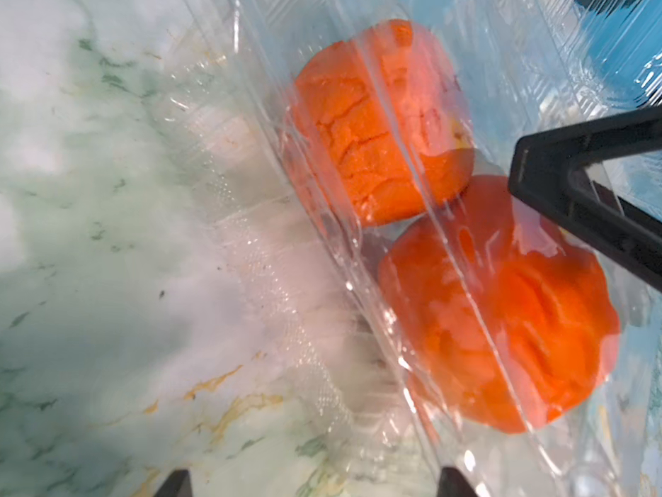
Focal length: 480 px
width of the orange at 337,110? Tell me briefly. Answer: Maybe 4.9 centimetres.
